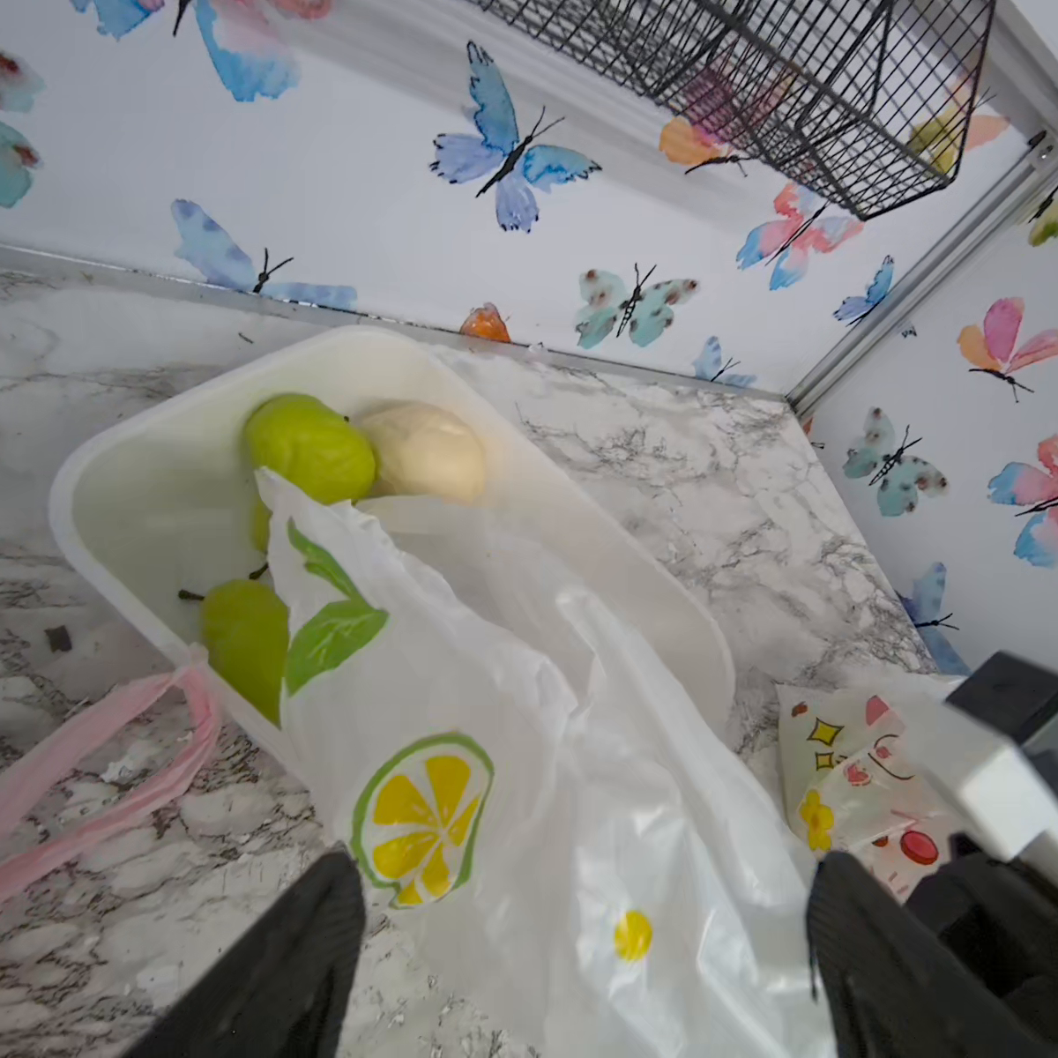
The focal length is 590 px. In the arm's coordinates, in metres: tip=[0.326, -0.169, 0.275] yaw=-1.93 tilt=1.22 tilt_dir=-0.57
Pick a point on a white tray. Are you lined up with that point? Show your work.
White tray: at (154, 487)
Where the gripper would land, going straight down: (295, 997)
Offset right in the image ≈ -0.141 m
Offset up in the image ≈ 0.211 m
Image right, in the arm's axes = (cos(yaw), sin(yaw)) = (cos(-1.93), sin(-1.93)) = (-0.352, -0.936)
Image up, in the arm's axes = (-sin(yaw), cos(yaw)) = (0.936, -0.352)
Move = offset right × image right + offset up × image up = -0.141 × (-0.352, -0.936) + 0.211 × (0.936, -0.352) = (0.247, 0.058) m
Goal = tip + move = (0.326, -0.169) + (0.247, 0.058) = (0.573, -0.111) m
Length of the move = √(0.247² + 0.058²) = 0.254 m
Lined up (within 0.02 m)? 0.254 ≥ 0.02, so no
